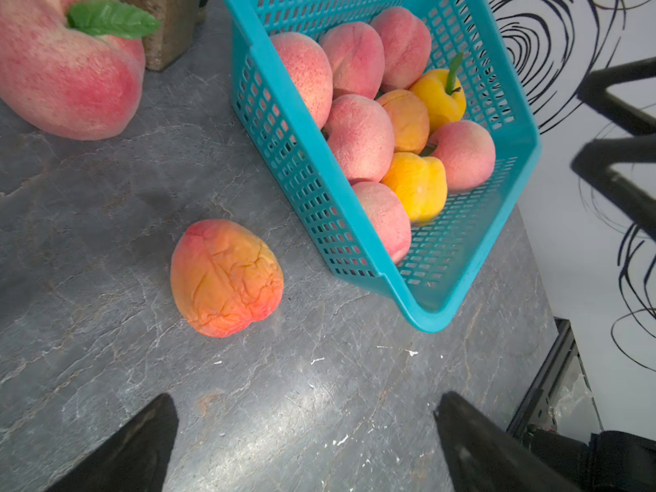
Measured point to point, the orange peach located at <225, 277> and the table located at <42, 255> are 114 mm apart.
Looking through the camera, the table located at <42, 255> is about 152 mm away.
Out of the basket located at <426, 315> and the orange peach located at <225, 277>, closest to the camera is the orange peach.
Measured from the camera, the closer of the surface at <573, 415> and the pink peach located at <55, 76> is the pink peach located at <55, 76>.
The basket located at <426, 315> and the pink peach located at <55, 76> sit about 237 mm from each other.
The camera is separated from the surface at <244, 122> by 234 mm.
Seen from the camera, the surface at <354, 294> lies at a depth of 293 mm.
